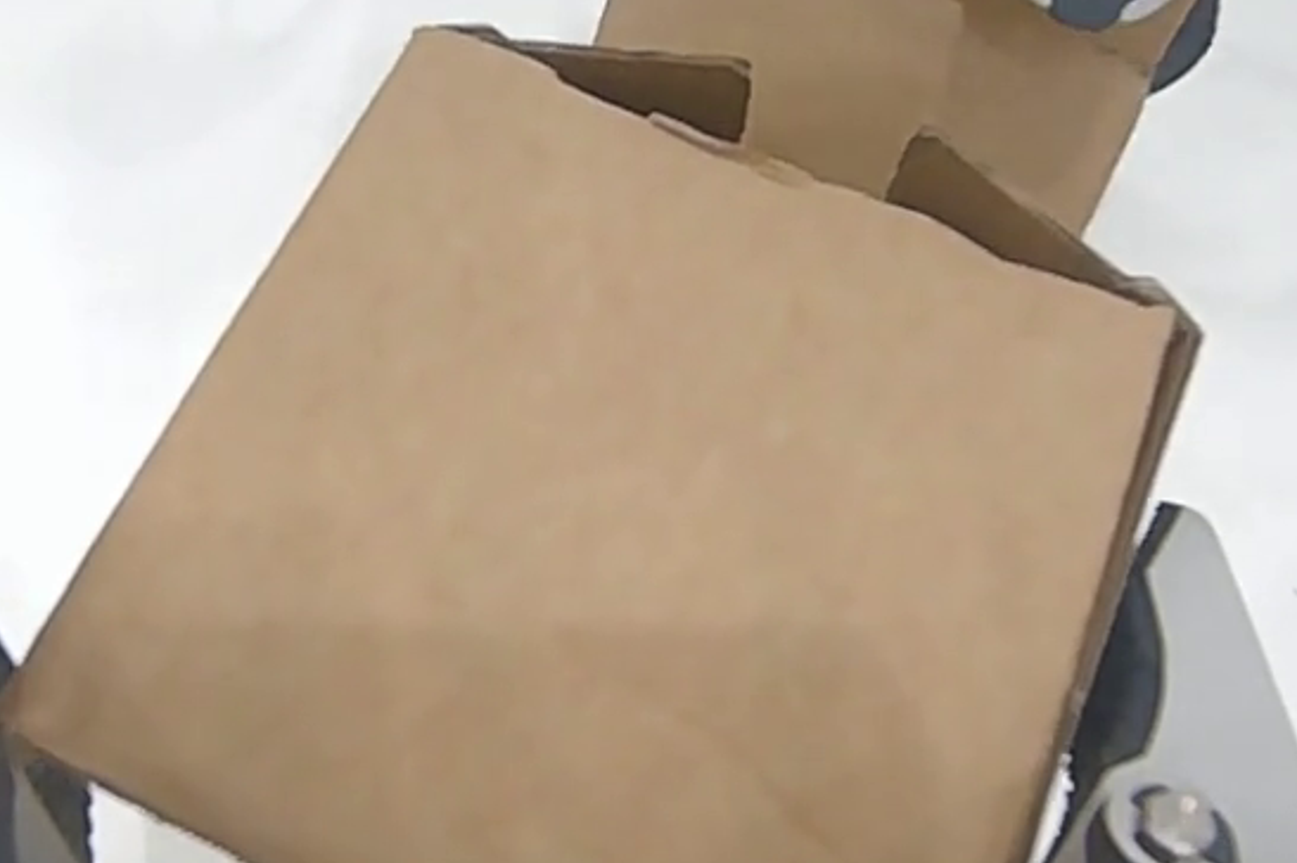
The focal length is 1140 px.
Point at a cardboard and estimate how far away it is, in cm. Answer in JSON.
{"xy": [620, 558], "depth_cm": 9.6}
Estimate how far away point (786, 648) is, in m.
0.09
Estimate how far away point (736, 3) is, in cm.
15.4
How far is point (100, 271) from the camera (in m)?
0.20
